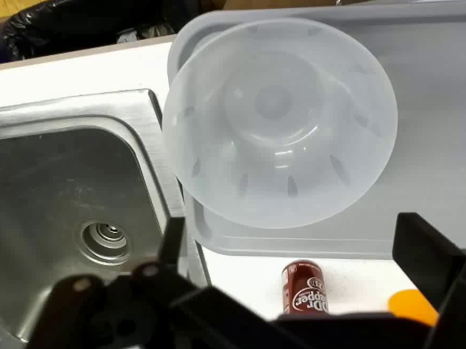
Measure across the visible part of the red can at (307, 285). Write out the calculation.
Physical size ≈ 5.3 cm
Edges: (283, 287), (323, 285)
Size in the image = √((323 − 283)² + (287 − 285)²) = 40 px
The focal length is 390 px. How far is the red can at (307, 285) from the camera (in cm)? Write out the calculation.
Depth = focal length × physical size ÷ size in the image = 390 × 5.3 ÷ 40 = 51.7 cm
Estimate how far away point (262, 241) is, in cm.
51.8
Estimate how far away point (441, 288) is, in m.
0.127
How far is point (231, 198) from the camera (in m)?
0.409
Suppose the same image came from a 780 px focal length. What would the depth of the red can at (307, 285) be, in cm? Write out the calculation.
Depth = focal length × physical size ÷ size in the image = 780 × 5.3 ÷ 40 = 103.3 cm
